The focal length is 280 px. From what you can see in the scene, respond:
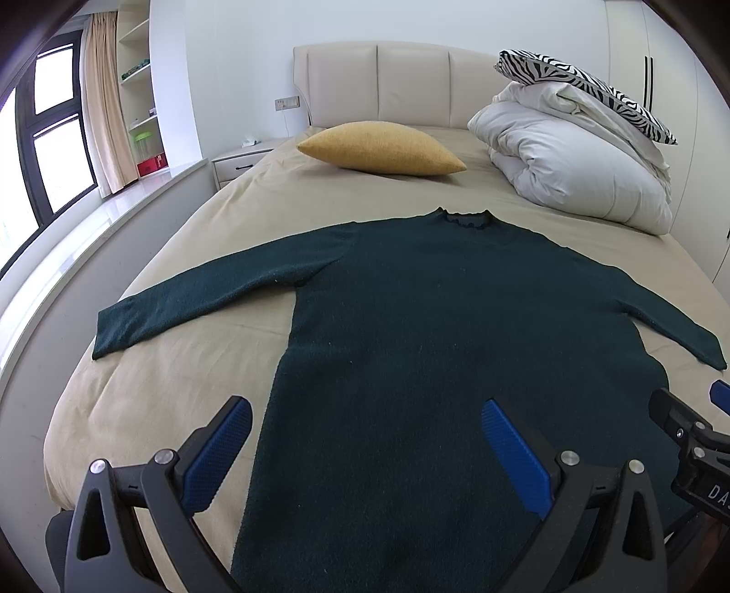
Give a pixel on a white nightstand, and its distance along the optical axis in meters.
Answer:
(240, 160), 1.390 meters

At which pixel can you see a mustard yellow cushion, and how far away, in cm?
[381,148], 60.4 cm

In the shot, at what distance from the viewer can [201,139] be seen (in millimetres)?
1450

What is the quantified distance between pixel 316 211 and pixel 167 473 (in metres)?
0.48

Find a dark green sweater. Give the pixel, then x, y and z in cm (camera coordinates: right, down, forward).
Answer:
(411, 319), at (4.8, 0.4, 28.1)

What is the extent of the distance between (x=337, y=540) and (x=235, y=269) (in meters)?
0.33

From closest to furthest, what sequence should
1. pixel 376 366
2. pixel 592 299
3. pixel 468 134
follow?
pixel 376 366
pixel 592 299
pixel 468 134

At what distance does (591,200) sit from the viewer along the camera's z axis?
0.48 metres

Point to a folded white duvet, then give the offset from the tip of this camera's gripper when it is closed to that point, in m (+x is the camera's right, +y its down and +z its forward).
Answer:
[575, 160], offset (0.497, -0.399, 0.312)

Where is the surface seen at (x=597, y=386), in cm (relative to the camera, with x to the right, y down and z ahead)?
(23.8, 7.2, 20.7)

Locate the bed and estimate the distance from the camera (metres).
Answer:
(183,379), 0.226 metres

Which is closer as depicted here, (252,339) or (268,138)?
(252,339)

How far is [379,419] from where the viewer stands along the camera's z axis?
8.03 inches

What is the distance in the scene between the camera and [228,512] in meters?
0.15

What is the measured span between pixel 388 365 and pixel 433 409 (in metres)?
0.06

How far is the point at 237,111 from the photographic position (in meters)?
1.50

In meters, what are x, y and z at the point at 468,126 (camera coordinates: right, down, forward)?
(0.369, -0.665, 0.773)

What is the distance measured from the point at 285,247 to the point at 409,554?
0.38m

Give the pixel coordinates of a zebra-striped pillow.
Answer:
(589, 89)

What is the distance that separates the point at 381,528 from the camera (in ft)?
0.47

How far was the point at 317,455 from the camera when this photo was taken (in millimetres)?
183

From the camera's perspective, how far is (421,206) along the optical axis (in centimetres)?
49.4

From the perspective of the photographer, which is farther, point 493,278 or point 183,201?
point 183,201
